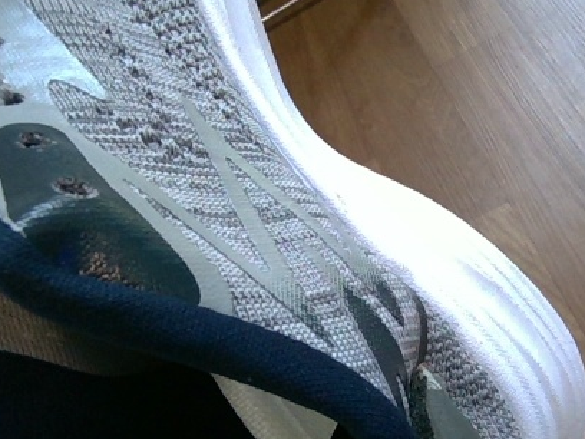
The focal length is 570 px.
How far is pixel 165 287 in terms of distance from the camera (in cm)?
7.7

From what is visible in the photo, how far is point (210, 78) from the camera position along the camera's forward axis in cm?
14.6

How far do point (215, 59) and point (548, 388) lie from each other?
0.113 metres

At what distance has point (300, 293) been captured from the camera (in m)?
0.088

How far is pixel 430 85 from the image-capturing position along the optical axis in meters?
0.689

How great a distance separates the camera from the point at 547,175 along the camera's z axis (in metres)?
0.577

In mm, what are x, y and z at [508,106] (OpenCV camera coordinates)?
(240, -125, 629)

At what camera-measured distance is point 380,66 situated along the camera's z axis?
738 mm

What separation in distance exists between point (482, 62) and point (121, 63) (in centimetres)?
61.9

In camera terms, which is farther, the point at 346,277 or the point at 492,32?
the point at 492,32

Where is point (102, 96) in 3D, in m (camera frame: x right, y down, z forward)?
(-0.037, -0.023, 0.116)

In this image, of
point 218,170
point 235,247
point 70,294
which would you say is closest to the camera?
point 70,294

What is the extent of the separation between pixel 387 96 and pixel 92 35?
613mm

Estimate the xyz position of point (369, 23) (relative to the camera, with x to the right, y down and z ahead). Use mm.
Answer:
(103, -260, 779)

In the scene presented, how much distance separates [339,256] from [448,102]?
1.981 ft

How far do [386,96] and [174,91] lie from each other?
61.1cm

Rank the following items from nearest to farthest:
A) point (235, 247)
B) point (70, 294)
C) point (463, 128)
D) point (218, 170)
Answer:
point (70, 294), point (235, 247), point (218, 170), point (463, 128)

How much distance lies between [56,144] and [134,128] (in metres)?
0.018

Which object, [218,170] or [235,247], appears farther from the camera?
[218,170]

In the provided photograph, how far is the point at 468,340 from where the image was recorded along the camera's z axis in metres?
0.114

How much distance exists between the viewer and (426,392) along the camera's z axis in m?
0.082

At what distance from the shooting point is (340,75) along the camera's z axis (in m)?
0.763

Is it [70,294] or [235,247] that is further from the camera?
[235,247]
